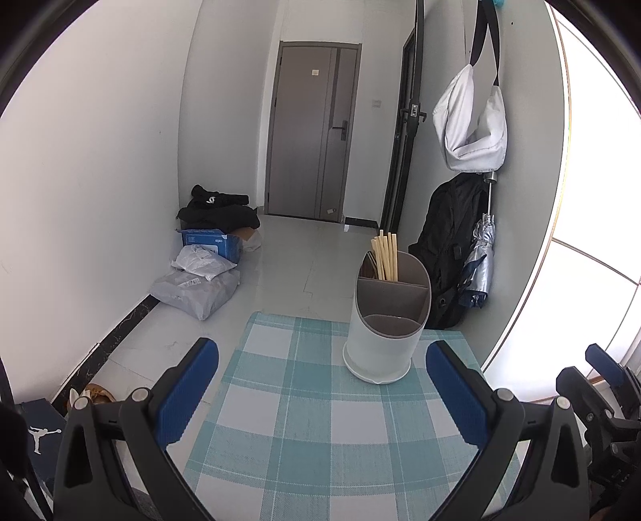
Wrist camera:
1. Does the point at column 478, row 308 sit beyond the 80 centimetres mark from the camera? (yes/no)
no
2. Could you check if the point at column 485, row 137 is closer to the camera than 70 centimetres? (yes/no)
yes
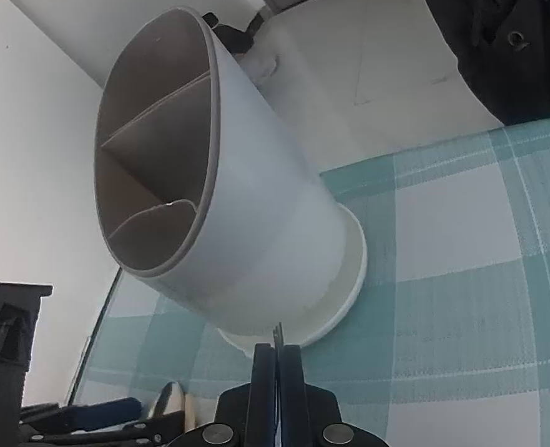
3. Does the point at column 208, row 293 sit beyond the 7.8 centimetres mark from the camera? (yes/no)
yes
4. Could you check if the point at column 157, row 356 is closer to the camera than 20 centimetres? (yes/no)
no
